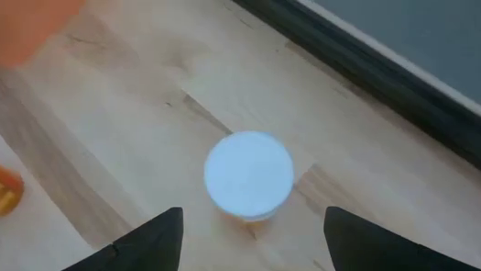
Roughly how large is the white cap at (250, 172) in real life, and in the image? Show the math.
Physical size ≈ 4.5 cm
Opposite edges: (220, 209), (277, 140)
Size in pixels = √((277 - 220)² + (209 - 140)²) = 89 px
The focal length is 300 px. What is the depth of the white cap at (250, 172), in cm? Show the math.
Distance from the camera = focal length · physical size / size in pixels = 300 · 4.5 / 89 = 15.2 cm
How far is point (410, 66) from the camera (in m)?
0.228
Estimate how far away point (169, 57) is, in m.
0.259
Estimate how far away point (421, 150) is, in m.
0.214
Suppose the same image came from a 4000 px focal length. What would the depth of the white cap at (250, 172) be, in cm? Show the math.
Distance from the camera = focal length · physical size / size in pixels = 4000 · 4.5 / 89 = 202.2 cm
